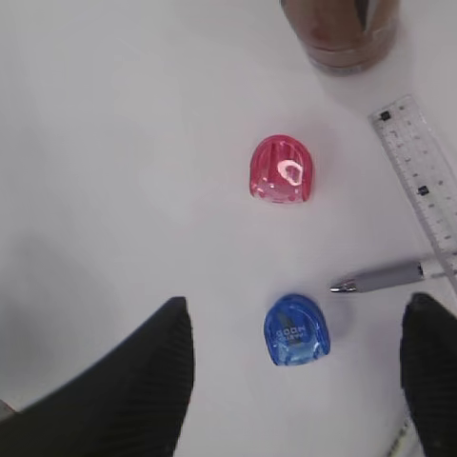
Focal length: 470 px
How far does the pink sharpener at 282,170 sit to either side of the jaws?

left: 0.4 centimeters

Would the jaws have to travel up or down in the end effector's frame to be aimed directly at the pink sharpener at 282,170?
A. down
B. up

A.

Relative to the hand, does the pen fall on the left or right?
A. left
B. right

B.

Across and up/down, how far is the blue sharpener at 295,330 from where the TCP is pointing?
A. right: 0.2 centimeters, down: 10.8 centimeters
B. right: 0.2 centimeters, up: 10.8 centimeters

A.

